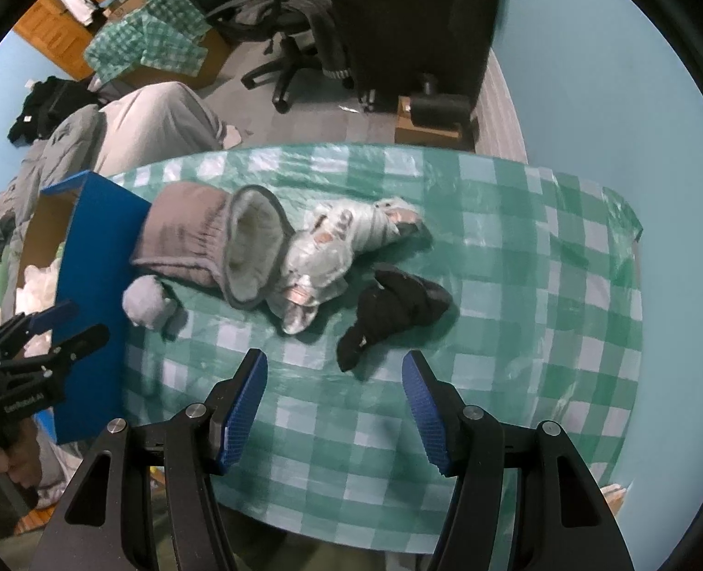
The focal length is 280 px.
<question>Say which is more distant from the camera: the spot at (502,269) or the spot at (135,121).
(a) the spot at (135,121)
(b) the spot at (502,269)</question>
<answer>a</answer>
<question>The spot at (427,432) is how far from the tabletop located at (507,273)?
(a) 38.9 cm
(b) 17.9 cm</question>
<answer>b</answer>
<question>Using depth, how far is the spot at (502,269) from the spot at (504,131)?
(a) 15.1 cm
(b) 65.8 cm
(c) 31.6 cm</question>
<answer>b</answer>
<question>Camera-wise, the spot at (427,432) or the tabletop located at (507,273), which is closer?
(a) the spot at (427,432)
(b) the tabletop located at (507,273)</question>
<answer>a</answer>
<question>Which is closer: the spot at (504,131), the spot at (391,192)?
(a) the spot at (504,131)
(b) the spot at (391,192)</question>
<answer>b</answer>
<question>What's the length of the vector from the spot at (483,116) to the spot at (135,121)?
(a) 80.5 cm
(b) 128.9 cm</question>
<answer>b</answer>
